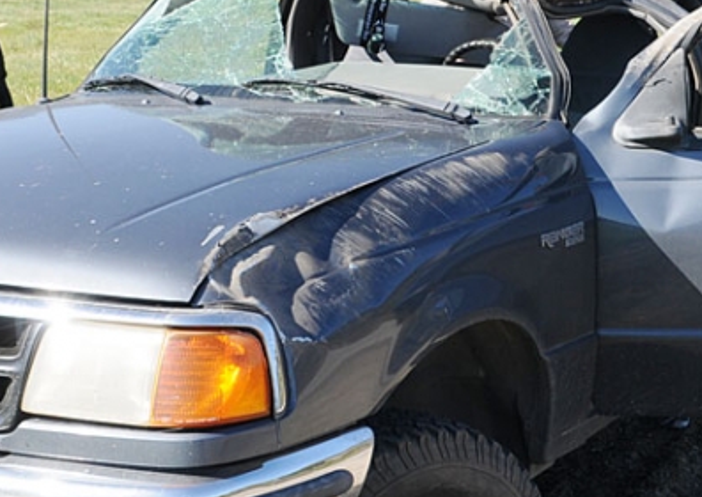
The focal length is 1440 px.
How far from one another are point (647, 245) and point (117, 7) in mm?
46875

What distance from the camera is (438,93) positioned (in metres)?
4.19

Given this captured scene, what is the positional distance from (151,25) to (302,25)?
554 mm

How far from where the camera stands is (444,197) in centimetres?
318

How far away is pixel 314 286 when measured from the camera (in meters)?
2.76

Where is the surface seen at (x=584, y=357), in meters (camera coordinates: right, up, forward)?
(0.60, -0.28, 3.67)

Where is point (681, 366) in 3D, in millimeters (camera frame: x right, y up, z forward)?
(860, -307, 3706)

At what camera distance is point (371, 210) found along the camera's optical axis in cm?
302

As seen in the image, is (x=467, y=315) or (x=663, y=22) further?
(x=663, y=22)

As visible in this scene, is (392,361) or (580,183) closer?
(392,361)

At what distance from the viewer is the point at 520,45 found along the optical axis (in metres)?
4.16

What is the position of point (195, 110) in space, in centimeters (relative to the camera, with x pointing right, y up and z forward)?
(-42, 38, 398)

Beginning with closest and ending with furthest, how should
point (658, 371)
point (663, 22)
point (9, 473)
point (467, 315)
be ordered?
point (9, 473)
point (467, 315)
point (658, 371)
point (663, 22)

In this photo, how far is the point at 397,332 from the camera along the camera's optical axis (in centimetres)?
290

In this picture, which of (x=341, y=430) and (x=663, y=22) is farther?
(x=663, y=22)

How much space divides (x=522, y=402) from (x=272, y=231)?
103 centimetres

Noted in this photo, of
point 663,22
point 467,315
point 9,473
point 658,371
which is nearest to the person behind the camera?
point 9,473

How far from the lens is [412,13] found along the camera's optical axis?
4.94m

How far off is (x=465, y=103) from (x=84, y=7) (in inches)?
1854

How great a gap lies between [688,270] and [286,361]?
1.42m

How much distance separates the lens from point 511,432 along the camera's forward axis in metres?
3.61

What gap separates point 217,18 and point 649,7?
1.43 m

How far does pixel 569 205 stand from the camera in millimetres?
3607
